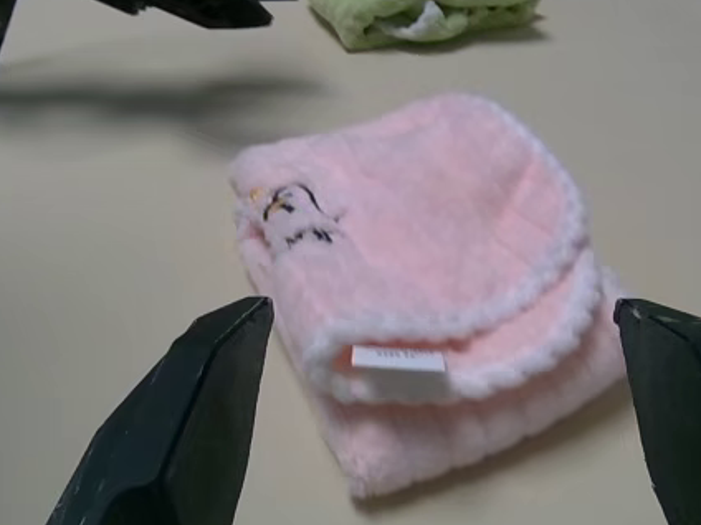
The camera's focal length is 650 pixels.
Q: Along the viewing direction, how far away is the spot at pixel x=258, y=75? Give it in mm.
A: Somewhere near 437 millimetres.
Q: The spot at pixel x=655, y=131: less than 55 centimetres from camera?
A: Yes.
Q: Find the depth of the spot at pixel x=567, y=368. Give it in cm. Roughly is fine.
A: Somewhere near 21 centimetres.
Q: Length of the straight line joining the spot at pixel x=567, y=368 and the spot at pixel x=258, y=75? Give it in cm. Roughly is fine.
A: The distance is about 31 centimetres.
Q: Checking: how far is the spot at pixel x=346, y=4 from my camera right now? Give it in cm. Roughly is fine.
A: That's 46 centimetres.
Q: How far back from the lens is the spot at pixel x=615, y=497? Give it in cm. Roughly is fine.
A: 19 centimetres or so.
